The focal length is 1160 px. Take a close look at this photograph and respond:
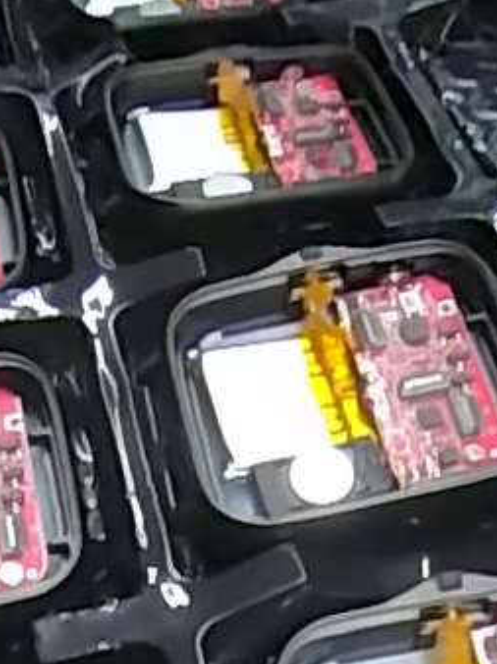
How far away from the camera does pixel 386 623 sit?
125 millimetres

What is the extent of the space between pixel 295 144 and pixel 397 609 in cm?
8.2

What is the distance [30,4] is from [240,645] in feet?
0.425

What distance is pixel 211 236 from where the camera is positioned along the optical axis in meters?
0.162

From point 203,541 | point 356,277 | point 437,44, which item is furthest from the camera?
point 437,44

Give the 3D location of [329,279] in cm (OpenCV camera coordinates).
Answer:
(1.0, -0.7, 15.3)

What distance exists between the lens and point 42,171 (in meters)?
0.179

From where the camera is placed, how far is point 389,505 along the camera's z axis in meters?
0.131

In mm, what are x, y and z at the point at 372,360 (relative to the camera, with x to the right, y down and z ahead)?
(16, 4, 147)

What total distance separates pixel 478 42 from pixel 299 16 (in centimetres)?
3.1

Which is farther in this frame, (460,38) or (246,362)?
(460,38)

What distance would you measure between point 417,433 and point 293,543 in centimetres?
2.2

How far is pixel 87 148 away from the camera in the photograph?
18.8 centimetres

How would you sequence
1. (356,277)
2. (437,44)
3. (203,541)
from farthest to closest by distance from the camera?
1. (437,44)
2. (356,277)
3. (203,541)

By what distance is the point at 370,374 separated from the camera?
14.7 cm

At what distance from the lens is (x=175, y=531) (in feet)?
0.442

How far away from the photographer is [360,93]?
18.9cm

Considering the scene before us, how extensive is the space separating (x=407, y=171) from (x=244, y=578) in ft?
0.233

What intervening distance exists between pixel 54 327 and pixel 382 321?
43mm

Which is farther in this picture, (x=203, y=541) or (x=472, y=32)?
(x=472, y=32)

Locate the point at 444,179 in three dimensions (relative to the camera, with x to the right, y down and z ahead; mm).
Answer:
(28, -21, 172)

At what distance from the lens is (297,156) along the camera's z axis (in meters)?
0.179

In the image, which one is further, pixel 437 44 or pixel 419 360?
pixel 437 44
